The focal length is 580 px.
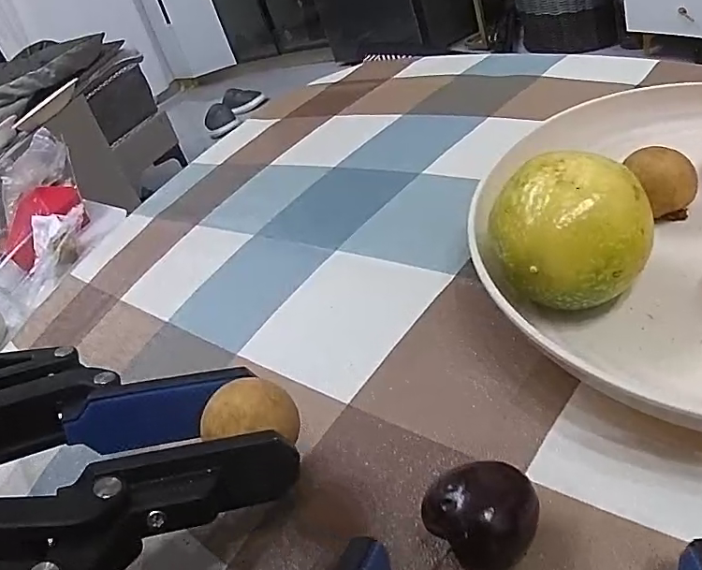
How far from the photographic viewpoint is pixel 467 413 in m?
0.163

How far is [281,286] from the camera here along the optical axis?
0.255 metres

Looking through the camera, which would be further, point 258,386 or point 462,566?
point 258,386

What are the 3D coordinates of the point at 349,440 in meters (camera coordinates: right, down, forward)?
(-0.001, 0.047, 0.173)

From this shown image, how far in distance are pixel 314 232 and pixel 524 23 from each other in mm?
1711

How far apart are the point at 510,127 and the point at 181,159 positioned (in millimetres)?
1766

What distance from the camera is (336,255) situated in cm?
25.7

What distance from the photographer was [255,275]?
27.4 centimetres

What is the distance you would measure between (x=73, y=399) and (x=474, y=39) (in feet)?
6.773

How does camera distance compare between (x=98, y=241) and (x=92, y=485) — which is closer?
(x=92, y=485)

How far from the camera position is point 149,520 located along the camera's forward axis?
11.7 cm

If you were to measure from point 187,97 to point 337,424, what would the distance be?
3.299m

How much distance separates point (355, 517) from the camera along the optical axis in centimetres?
15.1

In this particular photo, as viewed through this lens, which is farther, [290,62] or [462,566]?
[290,62]

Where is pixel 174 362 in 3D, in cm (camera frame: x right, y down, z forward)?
(-8.0, 3.0, 24.8)

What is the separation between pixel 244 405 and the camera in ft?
0.477

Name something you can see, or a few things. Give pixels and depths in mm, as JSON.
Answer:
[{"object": "dark purple plum", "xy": [481, 518], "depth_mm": 113}, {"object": "cream plate", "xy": [692, 416], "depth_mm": 106}]

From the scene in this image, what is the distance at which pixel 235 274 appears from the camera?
282 mm
